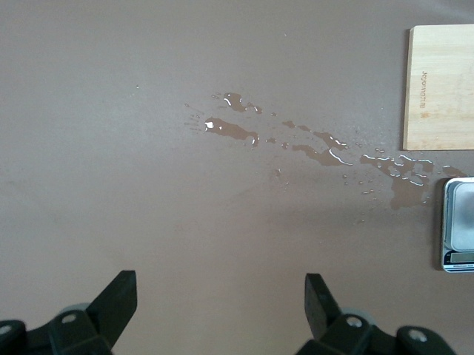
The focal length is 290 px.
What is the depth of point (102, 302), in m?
0.12
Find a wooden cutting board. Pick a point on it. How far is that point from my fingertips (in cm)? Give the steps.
Where the fingertips would meet: pixel (221, 289), depth ≈ 16.4 cm
Wooden cutting board: pixel (440, 74), depth ≈ 56.1 cm
Forward = object depth - fingertip depth = 56.1 - 16.4 = 39.7 cm
Right of the fingertips ≈ 40.7 cm
Down from the fingertips ≈ -27.2 cm
Straight-line distance = √(forward² + right² + down²) = √(39.7² + 40.7² + (-27.2)²) = 63.0 cm
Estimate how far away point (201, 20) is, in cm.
56.5
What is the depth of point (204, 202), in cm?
61.4
